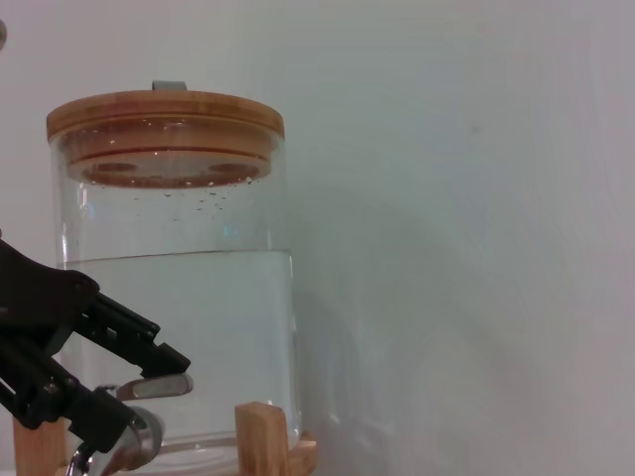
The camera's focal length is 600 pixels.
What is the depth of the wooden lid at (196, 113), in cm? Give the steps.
Real size ≈ 13.7 cm
Edges: (48, 115), (277, 112)
Size in the image = sqrt((277 - 48)^2 + (115 - 112)^2) = 229 px
Depth = focal length * real size / size in the image = 600 * 13.7 / 229 = 35.9 cm
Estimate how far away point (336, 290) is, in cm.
49.0
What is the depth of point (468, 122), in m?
0.429
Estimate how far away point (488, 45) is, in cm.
42.3
